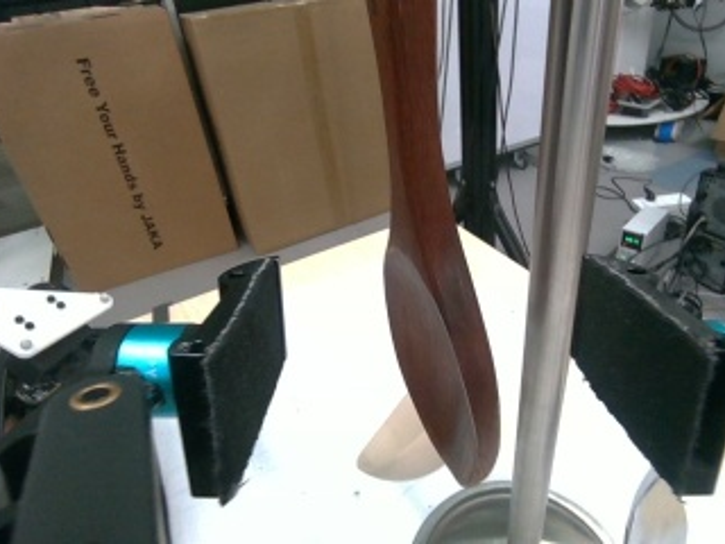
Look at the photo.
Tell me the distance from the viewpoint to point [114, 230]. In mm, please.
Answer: About 1871 mm from the camera.
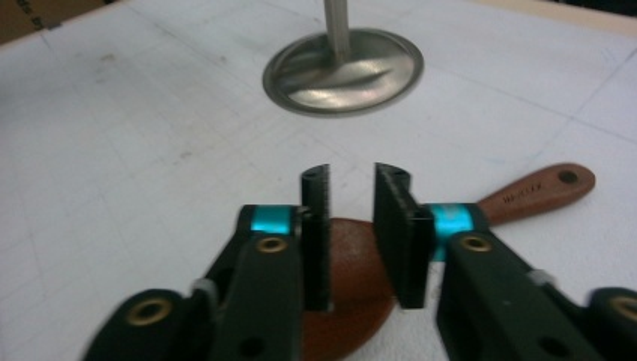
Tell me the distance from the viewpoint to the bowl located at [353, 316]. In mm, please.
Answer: About 145 mm from the camera.
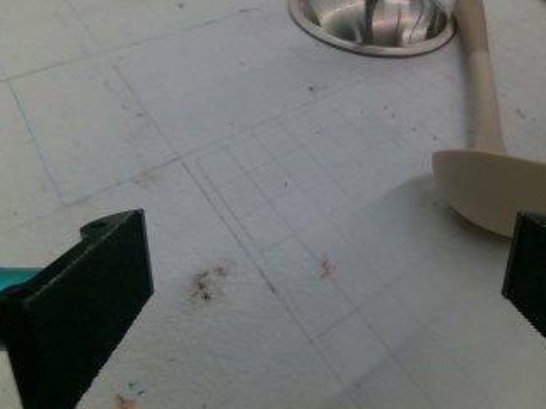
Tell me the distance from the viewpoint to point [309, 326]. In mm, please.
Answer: About 161 mm from the camera.
